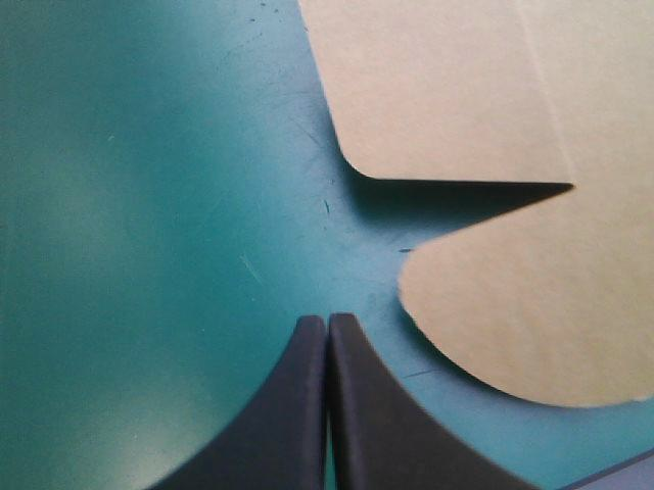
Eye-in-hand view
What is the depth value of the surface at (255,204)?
The distance from the camera to the surface at (255,204) is 11.0 in.

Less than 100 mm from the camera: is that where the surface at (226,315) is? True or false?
false

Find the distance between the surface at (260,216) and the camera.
Seen from the camera, the surface at (260,216) lies at a depth of 10.9 in.

